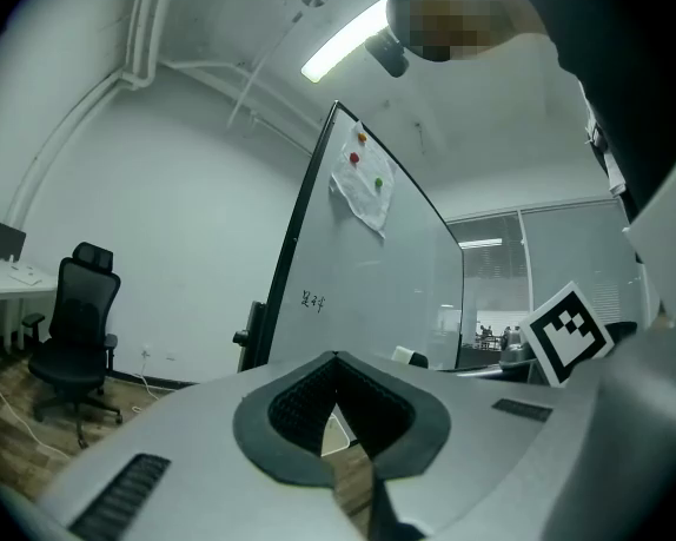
The camera's distance to pixel column 449, row 305 comes out to 81.6 cm.
The camera's distance to pixel column 491, row 187 comes out to 173.4 cm.
The camera's distance to pixel column 283, row 259 comes out to 27.7 cm.
The camera's distance to pixel column 355, row 202 comes out to 39.6 cm.
The camera's distance to pixel column 269, row 255 comes out to 201.9 cm.
The camera's distance to pixel column 462, row 284 comes out to 103.3 cm.
In this image, the depth of pixel column 266, row 213 is roughly 202.4 cm.
